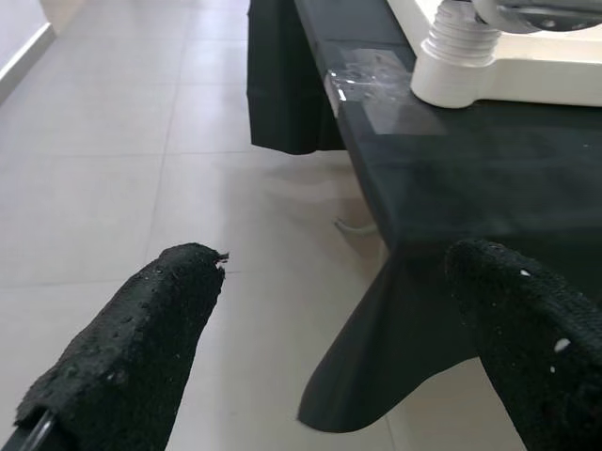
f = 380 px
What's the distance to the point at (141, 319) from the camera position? About 2.5 inches.
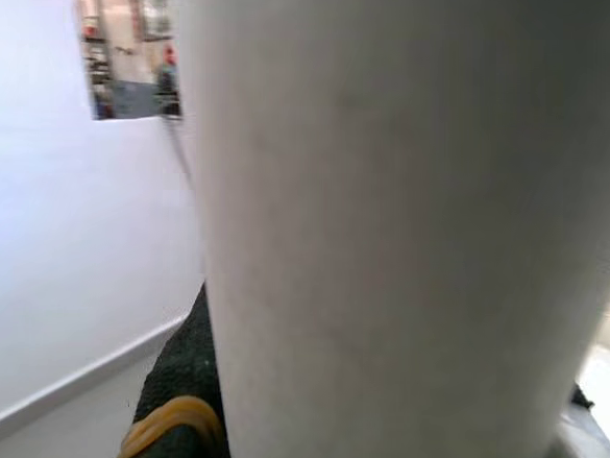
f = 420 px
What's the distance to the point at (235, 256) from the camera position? About 2.4 inches.
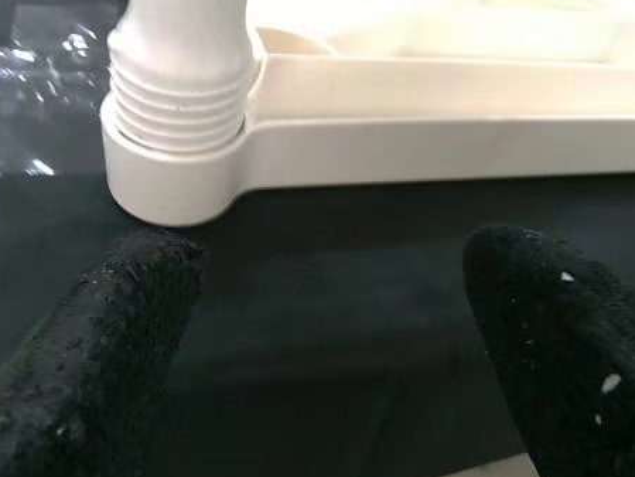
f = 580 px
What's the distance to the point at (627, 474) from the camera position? About 2.5 inches.
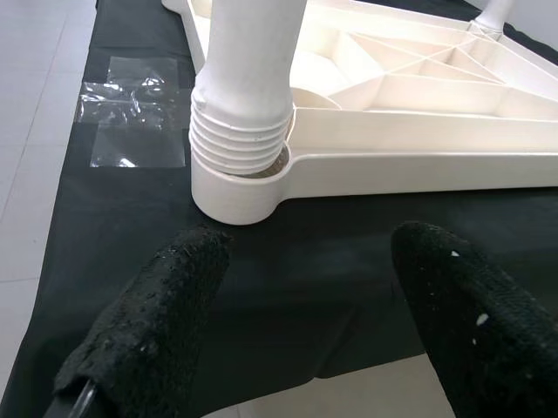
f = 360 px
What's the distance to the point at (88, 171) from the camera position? About 8.6 inches.
